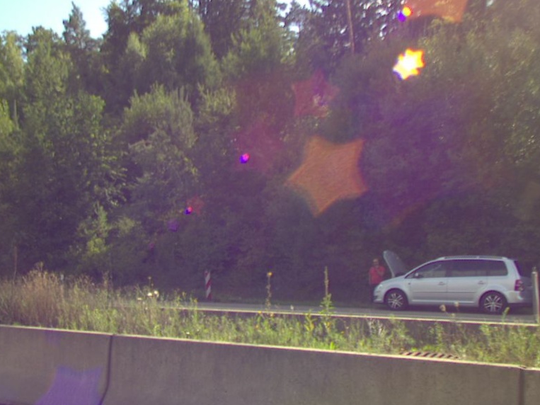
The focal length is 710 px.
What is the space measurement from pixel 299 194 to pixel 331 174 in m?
1.52

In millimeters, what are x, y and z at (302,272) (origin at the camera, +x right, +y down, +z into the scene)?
(1253, 2812, 29787)

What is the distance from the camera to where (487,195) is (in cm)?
2503

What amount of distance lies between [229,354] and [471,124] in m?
21.9

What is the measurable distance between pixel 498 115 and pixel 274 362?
847 inches

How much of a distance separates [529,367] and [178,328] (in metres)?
3.33

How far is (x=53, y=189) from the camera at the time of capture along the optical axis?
1539 inches

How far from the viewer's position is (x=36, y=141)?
39.1m

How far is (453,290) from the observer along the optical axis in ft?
70.9

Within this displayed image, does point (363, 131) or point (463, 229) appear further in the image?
point (363, 131)

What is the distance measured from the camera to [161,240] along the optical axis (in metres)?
34.0

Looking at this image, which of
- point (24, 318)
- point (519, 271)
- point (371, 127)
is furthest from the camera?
point (371, 127)

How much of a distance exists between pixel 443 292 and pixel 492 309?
132 cm

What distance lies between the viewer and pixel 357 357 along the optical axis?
5.31 meters

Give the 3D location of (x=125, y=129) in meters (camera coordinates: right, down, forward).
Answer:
(-10.65, -5.37, 51.99)

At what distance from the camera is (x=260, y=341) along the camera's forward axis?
6.61 m

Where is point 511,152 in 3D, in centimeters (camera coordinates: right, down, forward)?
(913, -179, 3044)

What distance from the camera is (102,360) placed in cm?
647

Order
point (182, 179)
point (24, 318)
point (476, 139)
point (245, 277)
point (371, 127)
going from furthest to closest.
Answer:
point (182, 179) → point (245, 277) → point (371, 127) → point (476, 139) → point (24, 318)

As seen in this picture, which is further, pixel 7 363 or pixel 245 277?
pixel 245 277

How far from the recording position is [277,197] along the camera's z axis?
104ft

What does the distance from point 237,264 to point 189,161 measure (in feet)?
16.6

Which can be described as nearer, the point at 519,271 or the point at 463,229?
the point at 519,271
